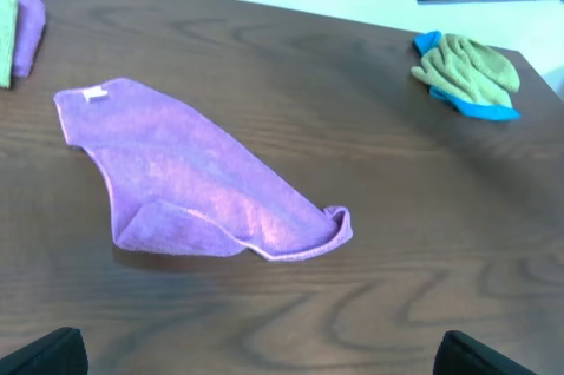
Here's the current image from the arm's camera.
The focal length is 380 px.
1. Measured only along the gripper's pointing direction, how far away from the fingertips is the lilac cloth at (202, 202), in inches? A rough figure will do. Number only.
11
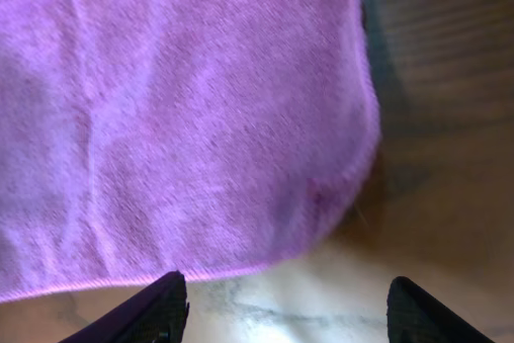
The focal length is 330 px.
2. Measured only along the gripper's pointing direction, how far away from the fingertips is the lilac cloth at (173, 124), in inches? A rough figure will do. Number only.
3
